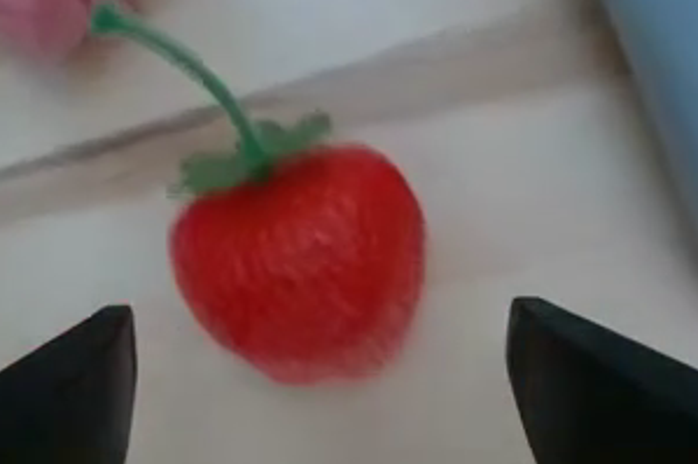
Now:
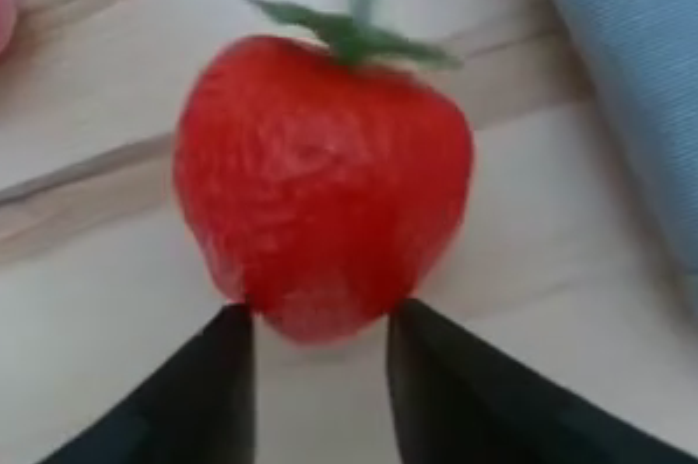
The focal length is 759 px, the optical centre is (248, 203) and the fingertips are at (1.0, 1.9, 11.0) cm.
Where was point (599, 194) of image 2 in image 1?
[631, 163]
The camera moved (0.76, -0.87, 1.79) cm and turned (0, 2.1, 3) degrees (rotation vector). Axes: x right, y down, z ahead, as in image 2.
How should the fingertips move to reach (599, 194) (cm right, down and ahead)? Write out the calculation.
Same point in image 1: (631, 163)
Lens distortion: small
With the camera's turn undone = (631, 163) rotated by (0, -2.1, -3) degrees = (594, 145)
Parallax in y = 145 − 194 = -49 px
Pixels from centre = 145 − 203 = -58 px
Depth = (focal length × move down − pixels from centre × move ahead) ÷ parallax = (759 × (-0.87) − (-58) × 1.79) ÷ (-49) = (-660.33 − (-103.82)) ÷ (-49) = -556.51 ÷ (-49) = 11.4 cm
Right of the camera = (x − centre x) × depth ÷ focal length = (599 − 248) × 11.4 ÷ 759 = 5.3 cm
Down from the camera = (y − centre y) × depth ÷ focal length = (194 − 203) × 11.4 ÷ 759 = -0.1 cm
From the fingertips = (right, down, depth) − fingertips = (5.3, -0.1, 11.4) − (1.0, 1.9, 11.0) = (4.3, -2.0, 0.4) cm
Between the fingers? maybe
